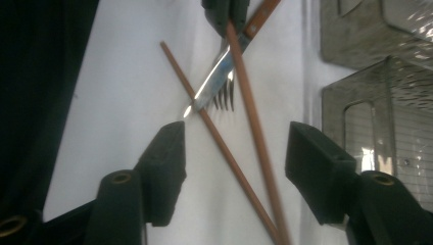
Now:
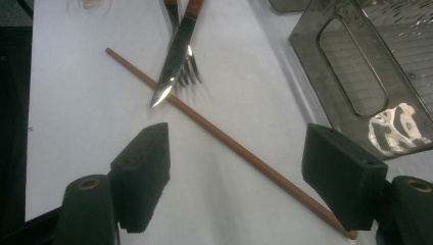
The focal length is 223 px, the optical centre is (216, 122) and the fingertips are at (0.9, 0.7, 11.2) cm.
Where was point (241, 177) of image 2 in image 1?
[232, 198]
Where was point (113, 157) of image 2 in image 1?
[141, 153]
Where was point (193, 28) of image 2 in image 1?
[245, 49]
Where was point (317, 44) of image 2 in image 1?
[343, 112]
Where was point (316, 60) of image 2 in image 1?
[335, 119]
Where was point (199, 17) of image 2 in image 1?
[254, 40]
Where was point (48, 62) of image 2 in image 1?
[106, 36]
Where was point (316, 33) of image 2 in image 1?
[346, 103]
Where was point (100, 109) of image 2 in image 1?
[139, 99]
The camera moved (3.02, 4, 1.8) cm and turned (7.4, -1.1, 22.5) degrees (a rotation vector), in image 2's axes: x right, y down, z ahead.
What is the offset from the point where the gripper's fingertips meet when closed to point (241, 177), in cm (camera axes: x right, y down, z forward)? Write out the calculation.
Match in image 1: (232, 198)
Lens distortion: small
With the camera's turn undone = (232, 198) rotated by (-7.4, 1.1, -22.5) degrees = (272, 218)
Shift in y = 218 - 177 = 41 px
Pixels from centre = 218 - 122 = 96 px
Depth = (focal length · move down - pixels from centre · move ahead) / shift = (223 · 4 - 96 · 1.8) / 41 = (892 - 172.8) / 41 = 719.2 / 41 = 17.5 cm
Right of the camera = (x - centre x) · depth / focal length = (241 - 216) · 17.5 / 223 = 2.0 cm
Down from the camera = (y - centre y) · depth / focal length = (177 - 122) · 17.5 / 223 = 4.3 cm
Offset = (right, down, depth) - fingertips = (2.0, 4.3, 17.5) - (0.9, 0.7, 11.2) = (1.1, 3.6, 6.3) cm
If I closed now, would that point be between the fingertips? no
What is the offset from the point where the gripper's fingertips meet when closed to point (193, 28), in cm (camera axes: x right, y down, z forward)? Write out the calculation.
Match in image 1: (245, 49)
Lens distortion: small
With the camera's turn undone = (245, 49) rotated by (-7.4, 1.1, -22.5) degrees = (224, 73)
Shift in y = 73 - 28 = 45 px
Pixels from centre = 73 - 122 = -49 px
Depth = (focal length · move down - pixels from centre · move ahead) / shift = (223 · 4 - (-49) · 1.8) / 45 = (892 - (-88.2)) / 45 = 980.2 / 45 = 21.8 cm
Right of the camera = (x - centre x) · depth / focal length = (193 - 216) · 21.8 / 223 = -2.2 cm
Down from the camera = (y - centre y) · depth / focal length = (28 - 122) · 21.8 / 223 = -9.2 cm
Offset = (right, down, depth) - fingertips = (-2.2, -9.2, 21.8) - (0.9, 0.7, 11.2) = (-3.1, -9.9, 10.6) cm
If I closed now, would that point be between the fingertips? no
